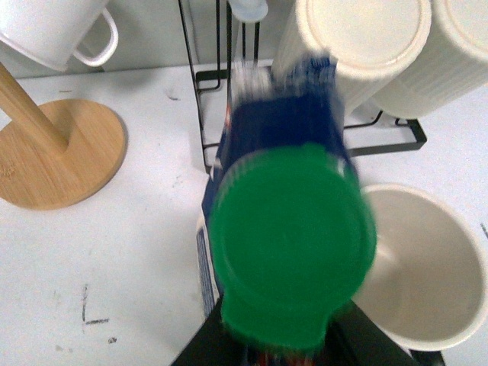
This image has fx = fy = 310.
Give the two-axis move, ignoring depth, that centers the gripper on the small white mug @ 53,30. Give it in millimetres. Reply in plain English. Roughly 130 millimeters to the left and 60 millimeters up.
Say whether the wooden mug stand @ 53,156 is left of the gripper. yes
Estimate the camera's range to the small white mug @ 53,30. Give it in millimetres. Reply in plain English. 193 millimeters, roughly.
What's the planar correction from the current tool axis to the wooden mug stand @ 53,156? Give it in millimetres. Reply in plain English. To center the wooden mug stand @ 53,156 on the tool axis, the gripper moves 187 millimeters to the left and 47 millimeters down.
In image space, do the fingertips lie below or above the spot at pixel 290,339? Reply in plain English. The fingertips appear above the spot at pixel 290,339 in the photo.
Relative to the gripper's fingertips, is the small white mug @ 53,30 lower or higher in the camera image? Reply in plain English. The small white mug @ 53,30 is higher in the camera image.
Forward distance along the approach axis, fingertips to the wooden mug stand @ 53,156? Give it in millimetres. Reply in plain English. 183 millimeters along the approach axis.
